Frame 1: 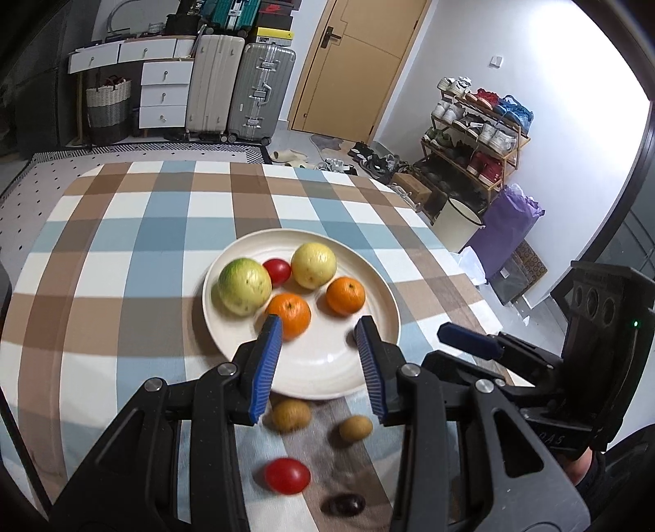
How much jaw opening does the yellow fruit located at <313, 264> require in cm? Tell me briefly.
5 centimetres wide.
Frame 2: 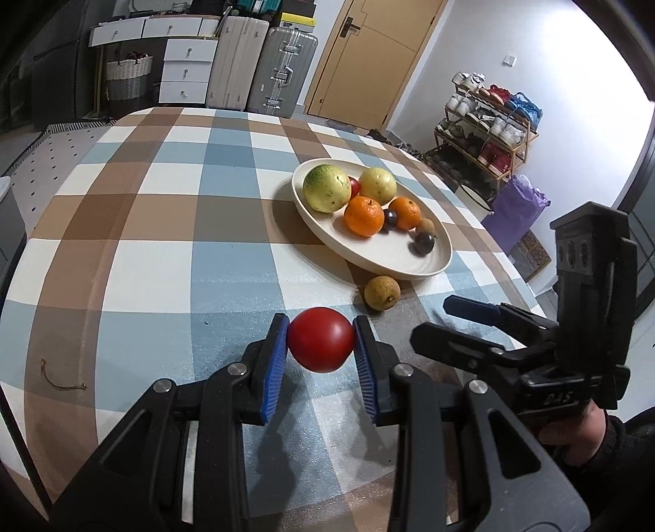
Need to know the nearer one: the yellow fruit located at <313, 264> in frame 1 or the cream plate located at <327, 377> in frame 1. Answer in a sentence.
It's the cream plate.
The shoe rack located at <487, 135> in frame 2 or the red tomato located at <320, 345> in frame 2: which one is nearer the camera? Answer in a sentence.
The red tomato is nearer.
